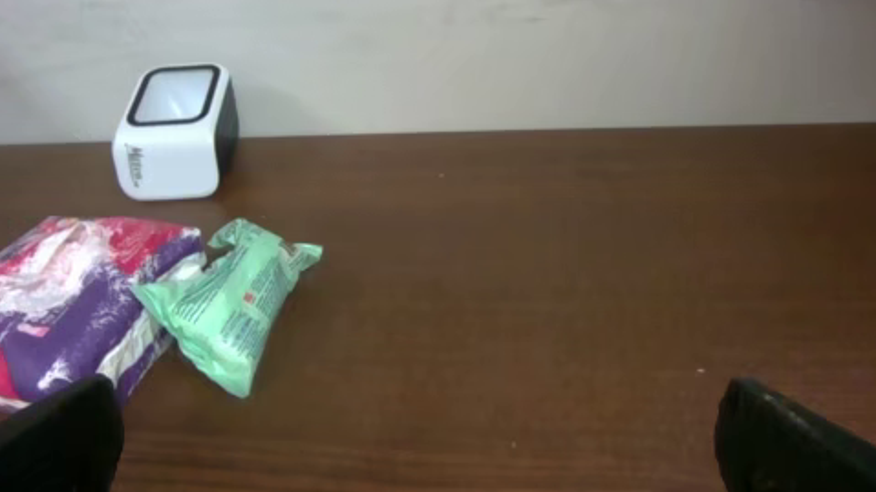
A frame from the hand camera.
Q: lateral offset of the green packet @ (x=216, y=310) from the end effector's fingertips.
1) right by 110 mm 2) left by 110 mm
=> 2)
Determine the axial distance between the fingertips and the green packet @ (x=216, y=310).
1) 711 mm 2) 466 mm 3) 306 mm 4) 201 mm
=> 4)
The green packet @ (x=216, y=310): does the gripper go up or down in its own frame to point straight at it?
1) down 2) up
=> 1)
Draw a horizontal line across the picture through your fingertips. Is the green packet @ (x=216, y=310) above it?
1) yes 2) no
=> 1)
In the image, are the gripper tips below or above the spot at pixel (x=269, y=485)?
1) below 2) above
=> 2)
